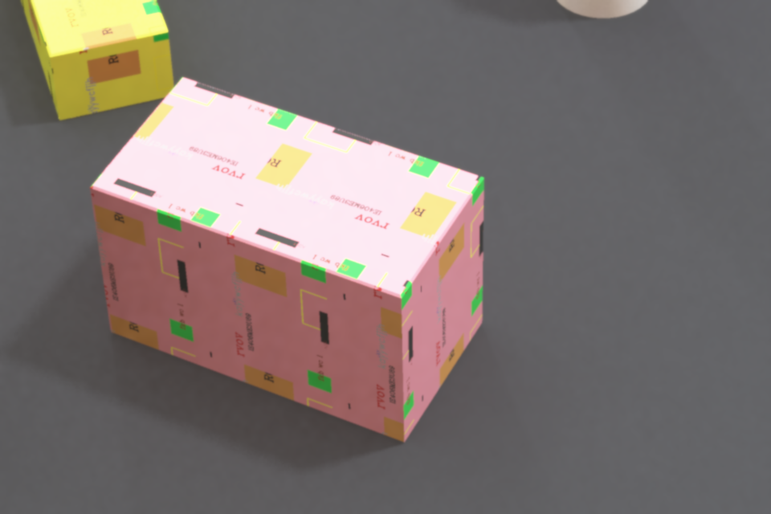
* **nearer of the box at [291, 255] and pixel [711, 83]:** the box at [291, 255]
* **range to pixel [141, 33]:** 1009 mm
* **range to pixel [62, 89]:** 1014 mm
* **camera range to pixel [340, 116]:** 1025 mm
